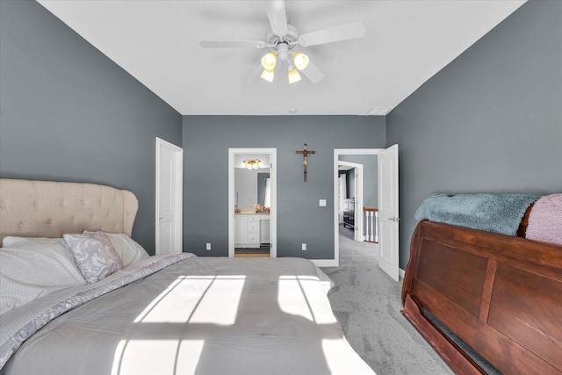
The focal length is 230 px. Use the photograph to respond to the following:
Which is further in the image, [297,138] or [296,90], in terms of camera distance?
[297,138]

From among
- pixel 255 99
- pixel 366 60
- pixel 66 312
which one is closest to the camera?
pixel 66 312

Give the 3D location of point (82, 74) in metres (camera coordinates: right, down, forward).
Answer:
(-1.75, -1.00, 2.00)

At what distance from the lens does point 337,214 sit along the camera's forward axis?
158 inches

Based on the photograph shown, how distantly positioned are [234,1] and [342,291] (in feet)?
10.3

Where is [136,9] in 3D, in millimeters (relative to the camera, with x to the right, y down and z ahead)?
(-1057, -1305, 1656)

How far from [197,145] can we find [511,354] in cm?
422

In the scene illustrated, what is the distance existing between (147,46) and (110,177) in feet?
4.34

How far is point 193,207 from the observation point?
395cm

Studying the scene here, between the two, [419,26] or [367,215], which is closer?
[419,26]

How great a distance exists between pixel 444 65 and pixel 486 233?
6.02 feet

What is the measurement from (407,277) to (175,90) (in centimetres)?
360

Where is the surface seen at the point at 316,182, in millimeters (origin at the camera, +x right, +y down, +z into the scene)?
(626, -93, 3982)

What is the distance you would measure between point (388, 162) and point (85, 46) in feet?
12.4

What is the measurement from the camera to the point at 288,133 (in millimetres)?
3975

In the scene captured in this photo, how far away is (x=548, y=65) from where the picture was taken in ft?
4.88

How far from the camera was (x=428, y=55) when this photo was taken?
2229mm

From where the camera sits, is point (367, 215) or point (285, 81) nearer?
point (285, 81)

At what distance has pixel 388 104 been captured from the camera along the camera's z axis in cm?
345

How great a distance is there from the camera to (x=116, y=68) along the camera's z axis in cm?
238

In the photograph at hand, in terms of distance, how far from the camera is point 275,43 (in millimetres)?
1793

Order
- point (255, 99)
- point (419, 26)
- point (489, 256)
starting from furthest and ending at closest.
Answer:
1. point (255, 99)
2. point (419, 26)
3. point (489, 256)

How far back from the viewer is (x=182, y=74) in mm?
2566
